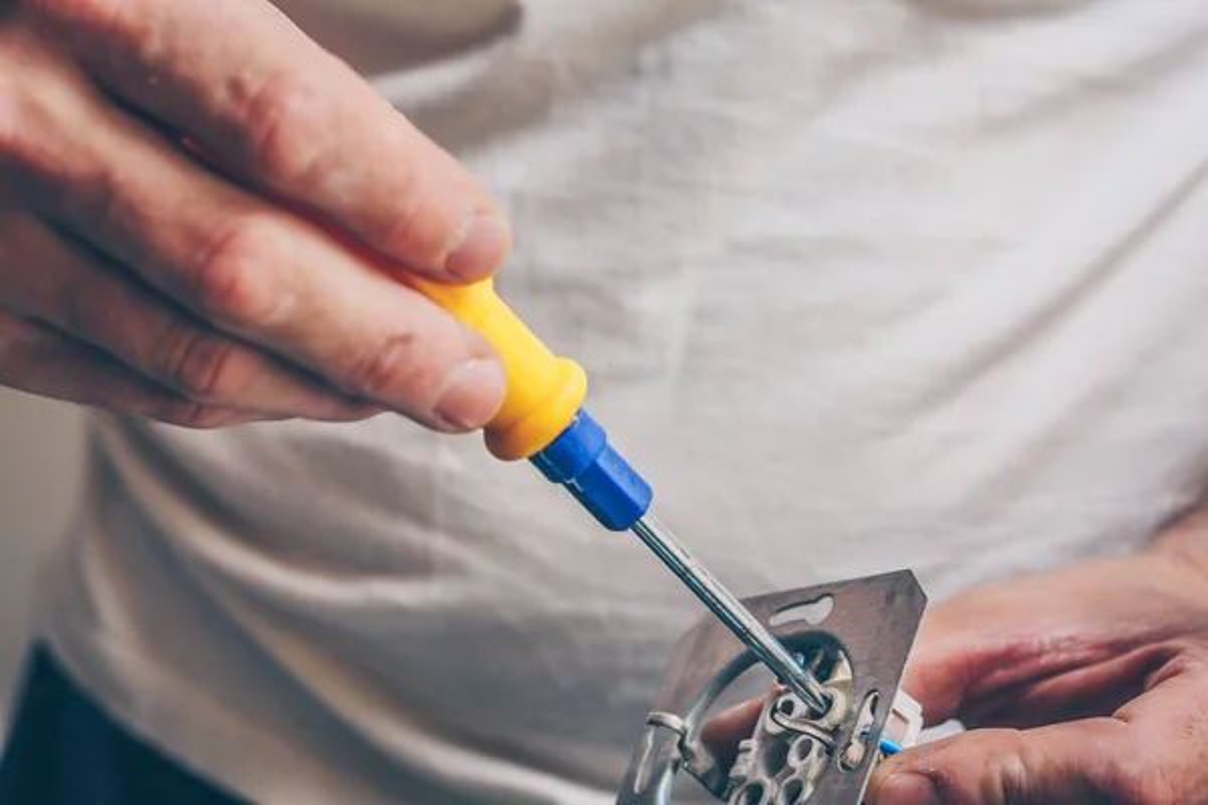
**How far does the camera sit from the blue plastic grip at pixel column 596, row 473?
[A] 31.3 cm [B] 8.3 cm [C] 16.1 cm**
A

**How far does the camera sit from the screwdriver at pixel column 574, row 447?
[A] 30.9 cm [B] 43.4 cm**
A

**Is the separation between the yellow screwdriver handle at pixel column 524, row 367 and the camera under 50 cm?
[A] No [B] Yes**
B

**Depth of the metal screwdriver shaft at pixel column 729, row 610 from the viewer?
[A] 33.0 cm [B] 101.8 cm [C] 58.0 cm**
A

